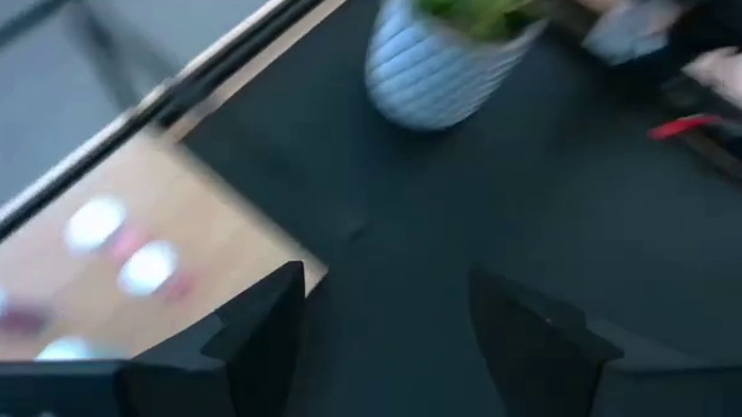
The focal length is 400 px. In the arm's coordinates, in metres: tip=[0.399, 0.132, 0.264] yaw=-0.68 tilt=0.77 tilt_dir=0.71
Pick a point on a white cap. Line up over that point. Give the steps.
White cap: pixel (149, 266)
Going straight down, the gripper lands at: (313, 347)
Offset right in the picture ≈ -0.130 m
Offset up in the picture ≈ 0.052 m
Picture right, in the arm's axes = (cos(yaw), sin(yaw)) = (cos(-0.68), sin(-0.68)) = (0.778, -0.629)
Picture up, in the arm's axes = (-sin(yaw), cos(yaw)) = (0.629, 0.778)
Move = offset right × picture right + offset up × picture up = -0.130 × (0.778, -0.629) + 0.052 × (0.629, 0.778) = (-0.068, 0.122) m
Goal = tip + move = (0.399, 0.132) + (-0.068, 0.122) = (0.331, 0.254) m
Distance to move = √((-0.068)² + 0.122²) = 0.140 m
Lined up to begin with (within 0.02 m)? 0.140 ≥ 0.02, so no
